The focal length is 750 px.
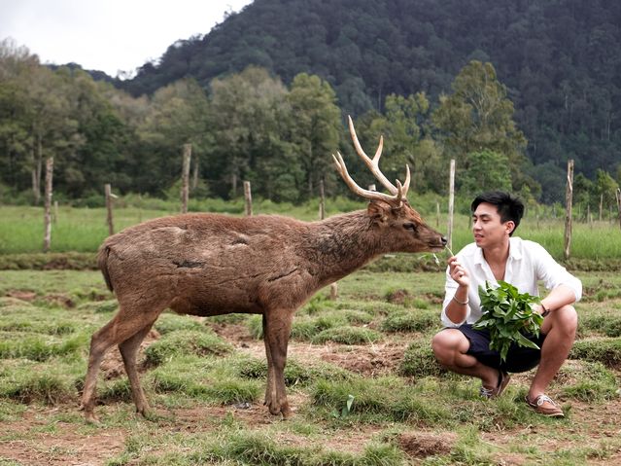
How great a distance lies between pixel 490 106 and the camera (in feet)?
154

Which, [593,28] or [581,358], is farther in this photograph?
[593,28]

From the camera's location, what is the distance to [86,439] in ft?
19.0

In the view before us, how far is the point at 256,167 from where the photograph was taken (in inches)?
1948

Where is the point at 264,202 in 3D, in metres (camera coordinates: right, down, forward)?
(-2.25, -1.48, 36.75)

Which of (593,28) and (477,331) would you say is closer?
(477,331)

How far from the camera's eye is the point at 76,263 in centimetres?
1932

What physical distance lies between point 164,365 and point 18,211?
33.0 metres

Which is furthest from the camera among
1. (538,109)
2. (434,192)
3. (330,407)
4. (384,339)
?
(538,109)

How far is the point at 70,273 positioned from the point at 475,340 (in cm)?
1381

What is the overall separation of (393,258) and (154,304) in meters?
12.5

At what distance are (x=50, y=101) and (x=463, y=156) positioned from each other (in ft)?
89.7

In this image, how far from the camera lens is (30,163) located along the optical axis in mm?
48981

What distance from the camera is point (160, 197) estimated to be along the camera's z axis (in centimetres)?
5151

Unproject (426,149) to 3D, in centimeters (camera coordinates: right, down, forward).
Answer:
(715, -517, 4618)

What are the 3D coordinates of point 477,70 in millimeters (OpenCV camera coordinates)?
(10508, -10203, 46962)

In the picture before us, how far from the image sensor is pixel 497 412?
6038mm

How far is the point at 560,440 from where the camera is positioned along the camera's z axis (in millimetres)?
5518

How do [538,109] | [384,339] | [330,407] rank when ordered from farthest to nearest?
[538,109] > [384,339] > [330,407]

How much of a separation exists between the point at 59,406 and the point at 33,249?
572 inches

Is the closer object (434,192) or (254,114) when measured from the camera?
(434,192)

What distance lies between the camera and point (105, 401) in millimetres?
7009

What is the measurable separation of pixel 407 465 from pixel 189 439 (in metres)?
1.70
